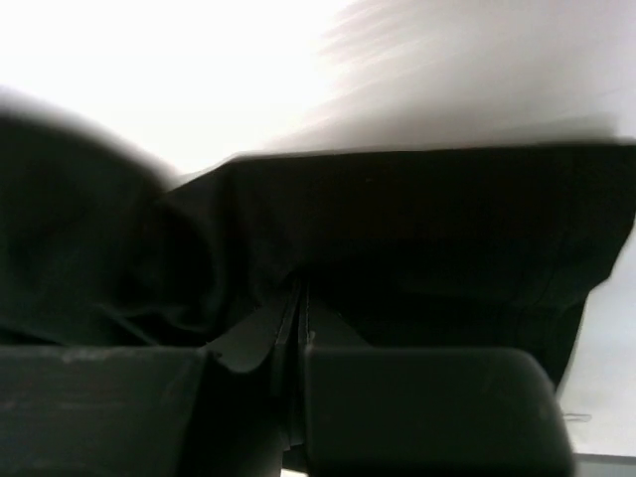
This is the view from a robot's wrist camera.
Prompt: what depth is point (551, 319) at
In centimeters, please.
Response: 13.5 cm

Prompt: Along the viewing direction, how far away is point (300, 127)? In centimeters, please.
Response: 10.5 cm

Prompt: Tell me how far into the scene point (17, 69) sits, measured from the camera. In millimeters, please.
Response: 108 mm

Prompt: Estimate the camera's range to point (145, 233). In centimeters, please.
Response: 13.4 cm

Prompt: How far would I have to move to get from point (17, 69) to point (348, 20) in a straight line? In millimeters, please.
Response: 94 mm

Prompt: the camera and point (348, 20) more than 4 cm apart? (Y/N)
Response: Y

